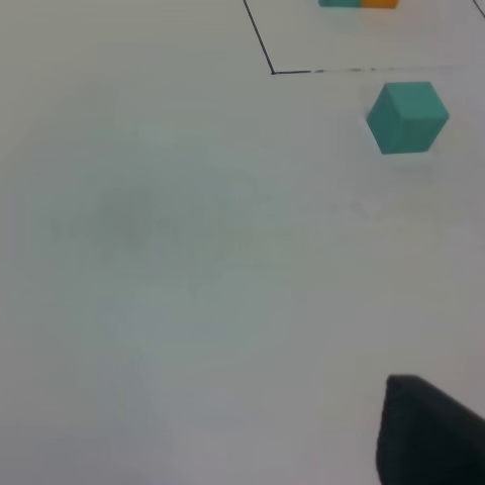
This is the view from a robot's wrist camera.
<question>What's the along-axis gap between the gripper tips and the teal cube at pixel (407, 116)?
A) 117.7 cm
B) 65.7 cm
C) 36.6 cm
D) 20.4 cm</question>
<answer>C</answer>
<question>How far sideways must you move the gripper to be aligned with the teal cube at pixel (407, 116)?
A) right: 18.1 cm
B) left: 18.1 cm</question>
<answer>A</answer>
